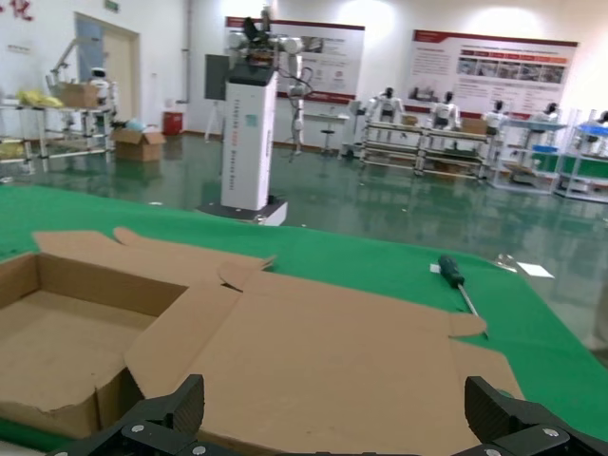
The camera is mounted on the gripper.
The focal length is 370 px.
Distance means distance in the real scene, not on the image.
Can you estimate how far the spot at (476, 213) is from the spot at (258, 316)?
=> 424 cm
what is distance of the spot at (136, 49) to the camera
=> 557 cm
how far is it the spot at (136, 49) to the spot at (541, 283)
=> 603 cm
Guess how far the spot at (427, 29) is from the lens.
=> 583 cm
